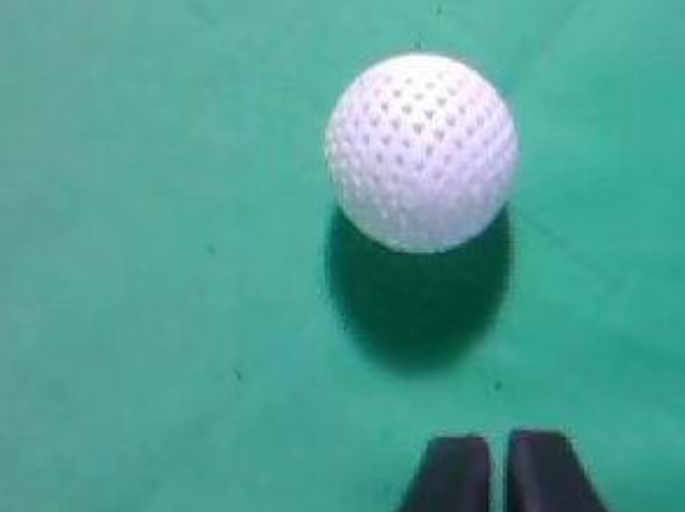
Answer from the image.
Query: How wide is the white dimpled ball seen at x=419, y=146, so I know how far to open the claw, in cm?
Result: I'd estimate 3.8 cm.
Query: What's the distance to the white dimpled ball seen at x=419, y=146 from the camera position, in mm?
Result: Depth: 221 mm.
